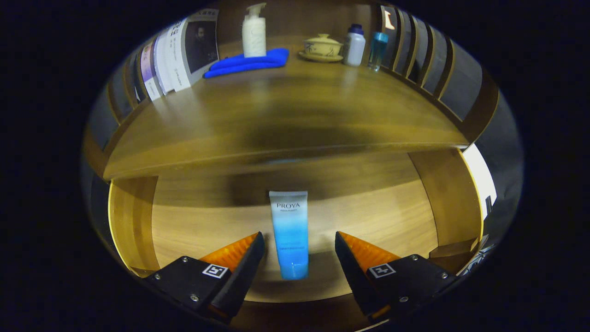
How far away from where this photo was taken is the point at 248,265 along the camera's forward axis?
3.53 inches

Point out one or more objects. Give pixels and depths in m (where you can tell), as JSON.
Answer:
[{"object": "wooden drawer", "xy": [138, 221]}, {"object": "saucer", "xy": [322, 58]}, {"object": "countertop", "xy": [286, 120], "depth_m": 0.103}, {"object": "white pump bottle", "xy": [254, 32]}, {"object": "white-to-blue cosmetic tube", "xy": [289, 233]}, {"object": "slatted wall", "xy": [428, 60]}]

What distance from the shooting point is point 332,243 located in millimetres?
164

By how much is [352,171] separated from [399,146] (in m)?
0.125

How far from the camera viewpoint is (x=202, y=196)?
0.615ft

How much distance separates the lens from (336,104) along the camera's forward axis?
0.388ft

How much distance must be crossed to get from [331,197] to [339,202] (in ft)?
0.042

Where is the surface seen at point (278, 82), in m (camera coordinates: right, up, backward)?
(-0.024, 0.118, -0.143)

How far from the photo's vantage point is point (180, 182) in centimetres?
19.6

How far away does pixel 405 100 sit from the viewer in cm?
14.7

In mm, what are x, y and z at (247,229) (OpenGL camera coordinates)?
(-64, -83, -169)

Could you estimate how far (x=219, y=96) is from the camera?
127 mm

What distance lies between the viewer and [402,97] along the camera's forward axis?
0.499 feet

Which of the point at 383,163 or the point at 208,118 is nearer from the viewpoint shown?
the point at 208,118

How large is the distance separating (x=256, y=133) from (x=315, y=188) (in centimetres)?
13.3

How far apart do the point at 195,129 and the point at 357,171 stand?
0.218 metres

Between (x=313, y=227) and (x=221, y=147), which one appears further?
(x=313, y=227)

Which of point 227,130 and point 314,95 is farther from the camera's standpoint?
point 314,95
